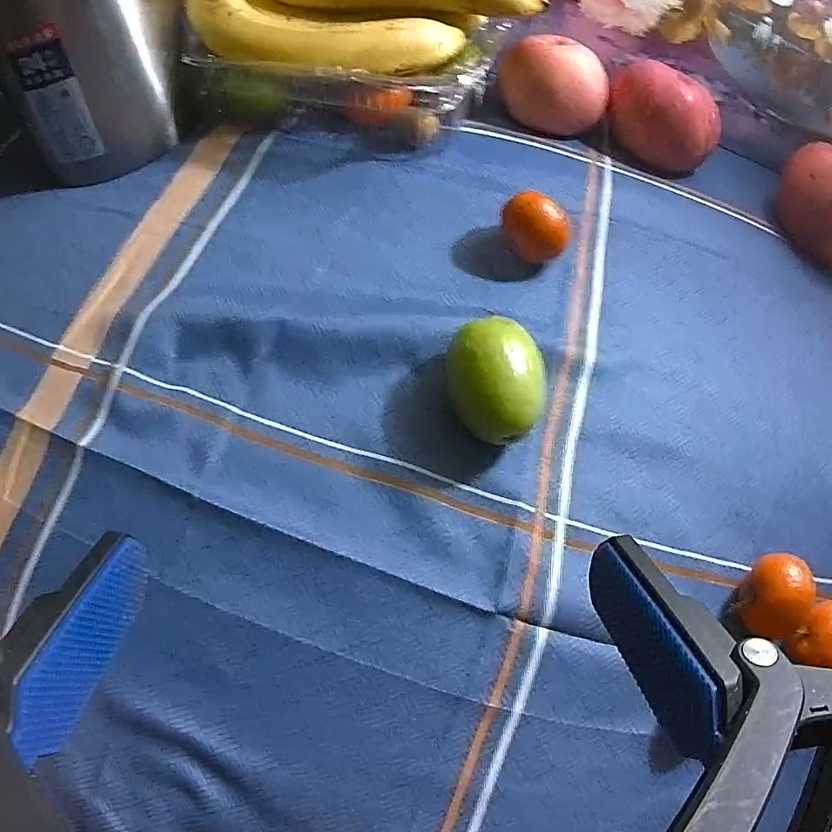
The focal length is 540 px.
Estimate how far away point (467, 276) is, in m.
0.252
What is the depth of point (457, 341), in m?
0.203
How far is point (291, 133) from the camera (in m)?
0.305
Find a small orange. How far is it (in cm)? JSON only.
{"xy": [535, 227], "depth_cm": 23.6}
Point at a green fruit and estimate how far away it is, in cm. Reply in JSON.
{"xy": [496, 380], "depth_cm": 19.0}
